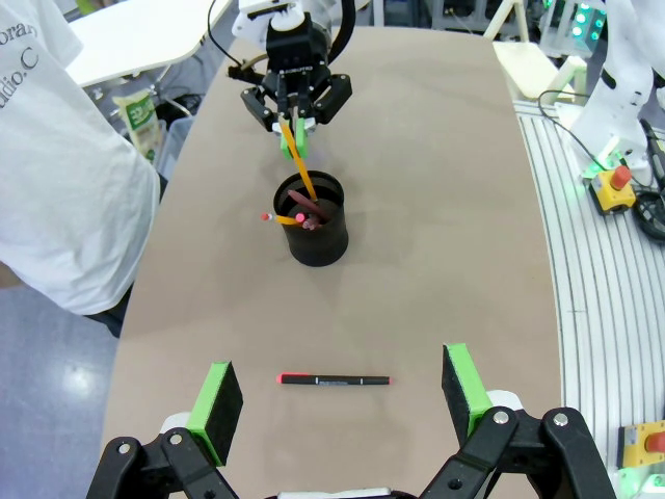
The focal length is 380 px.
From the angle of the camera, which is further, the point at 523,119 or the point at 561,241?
the point at 523,119

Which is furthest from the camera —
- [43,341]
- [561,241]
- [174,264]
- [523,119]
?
[43,341]

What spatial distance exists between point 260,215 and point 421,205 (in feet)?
0.773

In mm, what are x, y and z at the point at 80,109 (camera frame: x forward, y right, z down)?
(480, -413, -240)

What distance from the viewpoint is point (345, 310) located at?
47.3 cm

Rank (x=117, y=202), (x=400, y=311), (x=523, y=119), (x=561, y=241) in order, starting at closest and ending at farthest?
1. (x=400, y=311)
2. (x=117, y=202)
3. (x=561, y=241)
4. (x=523, y=119)

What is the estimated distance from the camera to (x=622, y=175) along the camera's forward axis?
56.8 cm

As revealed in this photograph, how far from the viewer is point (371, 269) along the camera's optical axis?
49.4 cm

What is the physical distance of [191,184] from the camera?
1.925ft

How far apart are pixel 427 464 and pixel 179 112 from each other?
213.4cm

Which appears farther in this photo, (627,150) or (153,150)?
(153,150)

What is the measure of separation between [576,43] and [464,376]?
10.100 ft

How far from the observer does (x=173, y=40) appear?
0.825 meters

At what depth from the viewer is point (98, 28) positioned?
997 millimetres

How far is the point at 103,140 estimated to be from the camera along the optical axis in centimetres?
54.3

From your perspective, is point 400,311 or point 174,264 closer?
point 400,311

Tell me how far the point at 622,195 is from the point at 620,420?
0.430 meters

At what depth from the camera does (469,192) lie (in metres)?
0.535

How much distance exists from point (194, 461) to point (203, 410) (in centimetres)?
2.8

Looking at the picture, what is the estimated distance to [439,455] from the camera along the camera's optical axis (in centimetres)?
38.3

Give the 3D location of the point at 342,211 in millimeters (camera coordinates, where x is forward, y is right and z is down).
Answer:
(436, 8, -54)

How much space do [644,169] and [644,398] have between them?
524 mm

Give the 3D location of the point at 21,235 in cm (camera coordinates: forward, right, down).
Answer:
(42.9, -47.5, -3.4)
